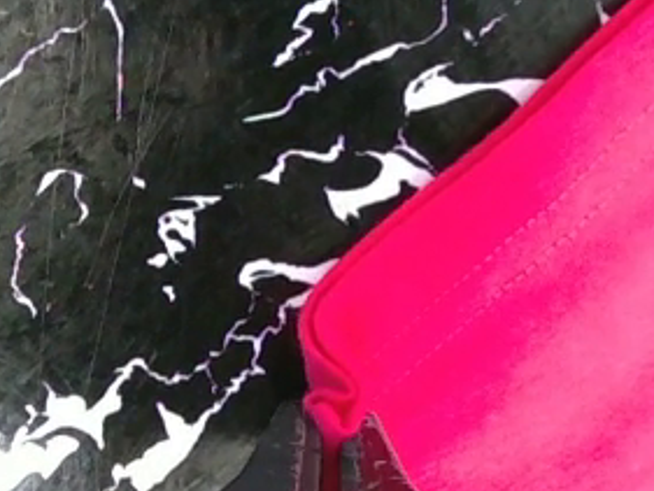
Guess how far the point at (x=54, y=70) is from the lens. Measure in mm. Its depth is about 129 mm.
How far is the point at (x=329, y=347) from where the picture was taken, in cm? The point at (x=329, y=347) sits about 14.6 cm away.
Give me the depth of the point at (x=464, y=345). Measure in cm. Looks like 15.2 cm.
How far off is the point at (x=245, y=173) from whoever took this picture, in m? Somewhere near 0.139 m.
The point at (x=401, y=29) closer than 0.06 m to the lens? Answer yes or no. No.
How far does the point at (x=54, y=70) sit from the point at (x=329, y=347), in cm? Straight line: 5.8 cm.
